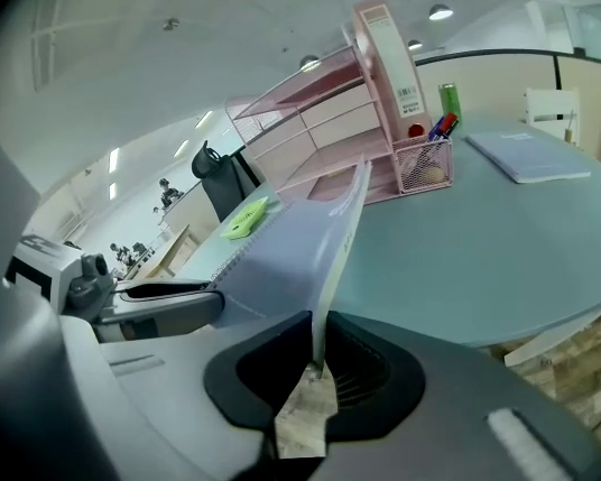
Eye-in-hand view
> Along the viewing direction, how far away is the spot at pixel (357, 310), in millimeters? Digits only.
170
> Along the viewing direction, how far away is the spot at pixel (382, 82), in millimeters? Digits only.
186
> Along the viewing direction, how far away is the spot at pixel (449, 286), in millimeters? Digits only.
127
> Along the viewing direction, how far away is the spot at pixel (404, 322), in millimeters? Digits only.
134
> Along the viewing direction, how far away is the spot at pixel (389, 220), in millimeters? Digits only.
233
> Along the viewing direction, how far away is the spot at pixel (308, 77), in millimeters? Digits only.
206
